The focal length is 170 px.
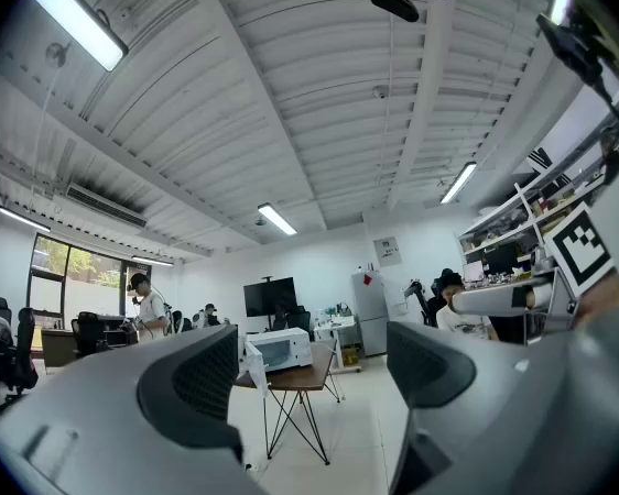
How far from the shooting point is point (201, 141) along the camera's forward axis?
5.423 feet

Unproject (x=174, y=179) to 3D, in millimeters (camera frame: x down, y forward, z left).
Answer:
(-1055, 2065, 2109)

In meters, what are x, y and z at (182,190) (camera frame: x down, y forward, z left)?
(-0.944, 2.296, 2.125)

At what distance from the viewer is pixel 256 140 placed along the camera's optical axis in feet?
5.959

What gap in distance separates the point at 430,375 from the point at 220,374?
0.088 m

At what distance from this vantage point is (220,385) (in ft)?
0.192

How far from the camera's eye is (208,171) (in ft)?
6.881

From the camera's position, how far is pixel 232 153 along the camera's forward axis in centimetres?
193.2

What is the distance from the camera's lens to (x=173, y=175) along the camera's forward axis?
199.1 centimetres

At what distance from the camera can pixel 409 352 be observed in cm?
6.0

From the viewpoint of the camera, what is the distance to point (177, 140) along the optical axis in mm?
1540

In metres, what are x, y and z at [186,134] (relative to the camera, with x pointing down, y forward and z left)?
(-1.379, 1.515, 1.505)

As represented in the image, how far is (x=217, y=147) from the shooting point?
5.907 ft

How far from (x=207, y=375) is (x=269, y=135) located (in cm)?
229.5
